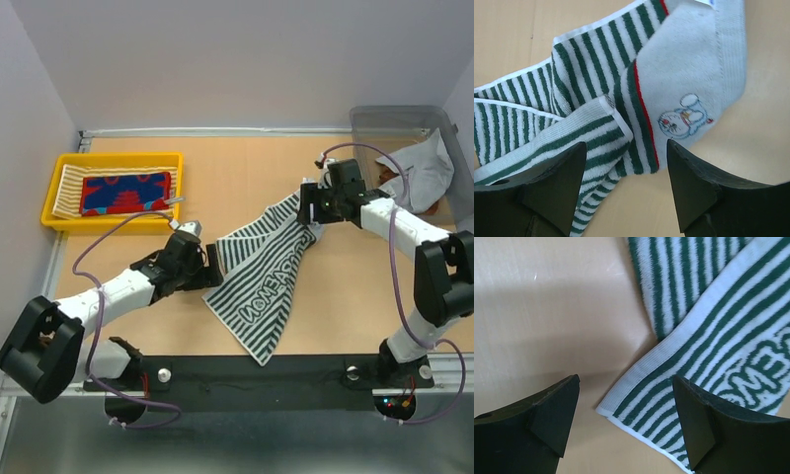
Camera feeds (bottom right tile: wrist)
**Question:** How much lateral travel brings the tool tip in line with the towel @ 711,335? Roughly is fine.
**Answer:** right 8cm

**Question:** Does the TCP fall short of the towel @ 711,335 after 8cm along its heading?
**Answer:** no

